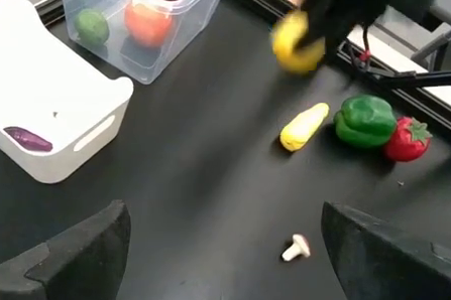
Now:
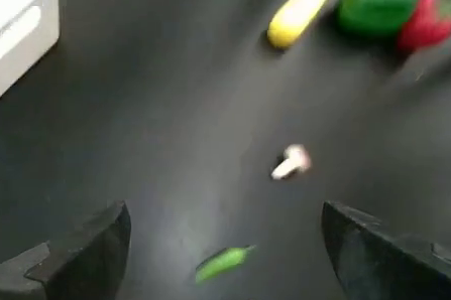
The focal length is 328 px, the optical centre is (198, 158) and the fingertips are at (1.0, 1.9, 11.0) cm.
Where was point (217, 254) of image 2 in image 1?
out of view
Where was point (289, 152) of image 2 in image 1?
[294, 239]
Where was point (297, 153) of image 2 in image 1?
[301, 241]
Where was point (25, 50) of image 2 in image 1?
[96, 143]
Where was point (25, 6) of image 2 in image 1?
[107, 114]
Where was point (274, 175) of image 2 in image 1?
[284, 257]
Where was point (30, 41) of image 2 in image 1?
[101, 137]
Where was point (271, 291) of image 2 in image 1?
out of view
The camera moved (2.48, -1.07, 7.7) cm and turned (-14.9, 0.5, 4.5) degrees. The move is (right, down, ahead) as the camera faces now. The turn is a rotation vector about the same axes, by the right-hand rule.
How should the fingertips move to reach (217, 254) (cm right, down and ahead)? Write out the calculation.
In image 1: out of view, so can't triangulate
Depth ~ 30.5 cm
Right of the camera = (x - centre x) * depth / focal length = (217 - 198) * 30.5 / 328 = 1.8 cm
Down from the camera = (y - centre y) * depth / focal length = (254 - 158) * 30.5 / 328 = 8.9 cm
Offset = (right, down, depth) - fingertips = (1.8, 8.9, 30.5) - (1.0, 1.9, 11.0) = (0.8, 7.0, 19.5) cm
Between the fingers? no
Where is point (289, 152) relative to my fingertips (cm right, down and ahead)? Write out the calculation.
In image 1: (294, 239)
Lens distortion: small
Corrected for the turn = (294, 239) rotated by (14.9, -0.5, -4.5) degrees = (291, 145)
Shift in y = 145 - 152 = -7 px, too small to triangulate
Depth ~ 33.1 cm
Right of the camera = (x - centre x) * depth / focal length = (289 - 198) * 33.1 / 328 = 9.2 cm
Down from the camera = (y - centre y) * depth / focal length = (152 - 158) * 33.1 / 328 = -0.6 cm
Offset = (right, down, depth) - fingertips = (9.2, -0.6, 33.1) - (1.0, 1.9, 11.0) = (8.2, -2.5, 22.1) cm
Between the fingers? no
